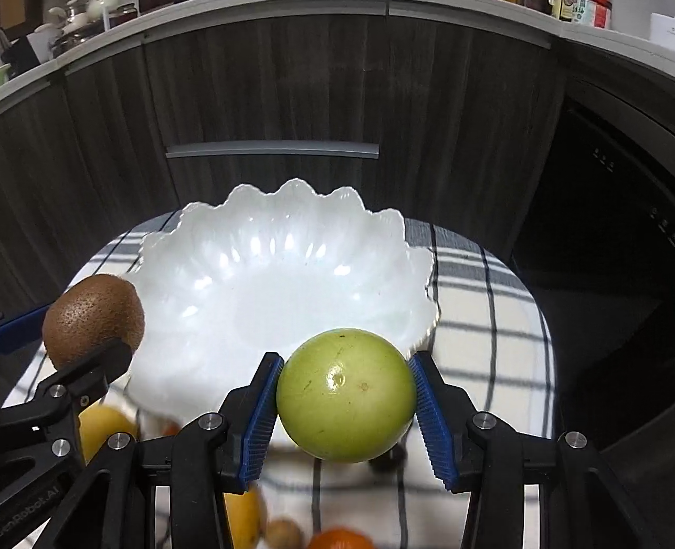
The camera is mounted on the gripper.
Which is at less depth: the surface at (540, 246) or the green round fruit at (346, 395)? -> The green round fruit at (346, 395)
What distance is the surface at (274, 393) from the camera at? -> ~9.9 cm
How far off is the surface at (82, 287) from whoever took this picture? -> ~13.8 cm
